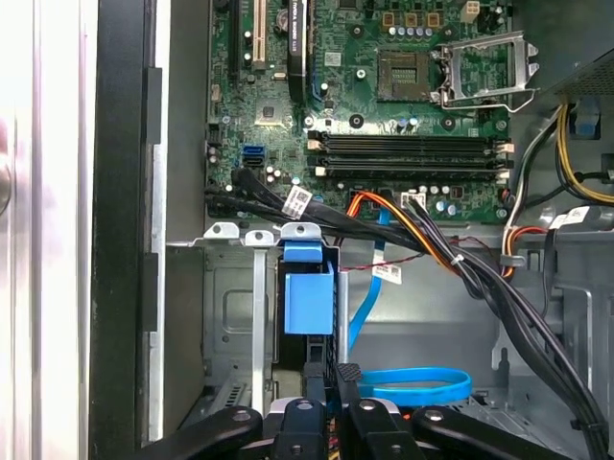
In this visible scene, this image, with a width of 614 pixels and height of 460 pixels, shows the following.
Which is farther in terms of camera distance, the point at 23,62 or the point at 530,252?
the point at 23,62

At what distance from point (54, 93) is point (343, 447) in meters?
0.365

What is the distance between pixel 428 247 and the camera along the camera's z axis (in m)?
0.252

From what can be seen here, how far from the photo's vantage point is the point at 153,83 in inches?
6.04

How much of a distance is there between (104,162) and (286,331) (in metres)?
0.099

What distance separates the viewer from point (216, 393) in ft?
0.999

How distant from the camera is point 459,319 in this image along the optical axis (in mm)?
322

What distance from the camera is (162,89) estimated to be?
0.156 m

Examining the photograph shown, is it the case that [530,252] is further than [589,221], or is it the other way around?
[530,252]

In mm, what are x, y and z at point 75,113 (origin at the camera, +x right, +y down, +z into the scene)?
(-199, -105, 327)

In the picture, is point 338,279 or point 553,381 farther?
point 553,381

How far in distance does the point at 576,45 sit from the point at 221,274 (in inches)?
11.81

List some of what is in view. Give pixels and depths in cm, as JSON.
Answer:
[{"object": "metal drive cage", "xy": [230, 316], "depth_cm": 31.8}]

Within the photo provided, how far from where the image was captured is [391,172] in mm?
282

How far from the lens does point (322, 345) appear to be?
166 mm

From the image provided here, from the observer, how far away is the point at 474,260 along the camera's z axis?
252 mm

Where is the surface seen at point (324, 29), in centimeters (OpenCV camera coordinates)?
(1.6, -16.8, 31.0)

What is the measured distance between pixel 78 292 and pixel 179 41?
0.773 feet
